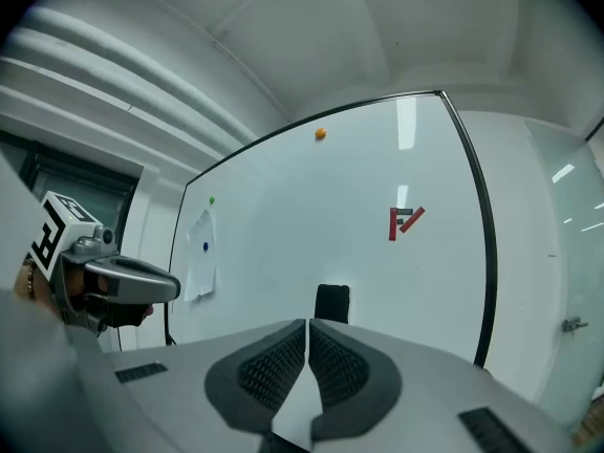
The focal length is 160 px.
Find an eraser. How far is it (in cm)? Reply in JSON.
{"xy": [332, 302], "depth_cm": 26.6}
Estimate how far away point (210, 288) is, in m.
0.448
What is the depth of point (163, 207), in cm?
81.4
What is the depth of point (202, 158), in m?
0.987
